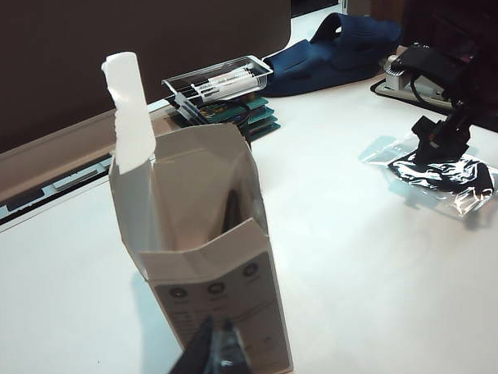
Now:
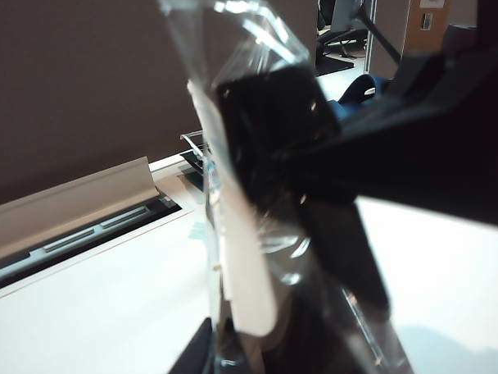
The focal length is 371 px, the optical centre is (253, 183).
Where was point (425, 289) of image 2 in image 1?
[361, 197]
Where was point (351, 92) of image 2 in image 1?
[322, 31]
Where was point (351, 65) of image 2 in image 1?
[336, 1]
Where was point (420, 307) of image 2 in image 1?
[354, 211]
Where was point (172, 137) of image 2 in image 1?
[157, 83]
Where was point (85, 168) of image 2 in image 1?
[82, 114]
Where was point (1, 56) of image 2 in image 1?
out of view
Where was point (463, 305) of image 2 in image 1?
[389, 208]
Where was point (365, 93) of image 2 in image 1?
[336, 31]
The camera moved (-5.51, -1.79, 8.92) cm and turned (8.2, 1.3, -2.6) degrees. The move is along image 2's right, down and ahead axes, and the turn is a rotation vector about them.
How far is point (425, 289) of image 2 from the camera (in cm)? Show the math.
Same point in image 1: (361, 197)
Lens distortion: small
With the camera's turn undone = (361, 197) rotated by (-8.2, -1.3, 2.6) degrees = (352, 255)
Shift in x = 352 − 425 = -73 px
Pixels from centre = 352 − 253 = 99 px
Depth = (focal length × move right − pixels from centre × move ahead) / shift = (371 × (-5.51) − 99 × 8.92) / (-73) = (-2044.21 − 883.08) / (-73) = -2927.29 / (-73) = 40.1 cm
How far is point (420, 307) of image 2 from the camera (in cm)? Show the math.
Same point in image 1: (354, 211)
Lens distortion: small
With the camera's turn undone = (354, 211) rotated by (-8.2, -1.3, 2.6) degrees = (345, 270)
Shift in x = 345 − 420 = -75 px
Pixels from centre = 345 − 253 = 92 px
Depth = (focal length × move right − pixels from centre × move ahead) / shift = (371 × (-5.51) − 92 × 8.92) / (-75) = (-2044.21 − 820.64) / (-75) = -2864.85 / (-75) = 38.2 cm
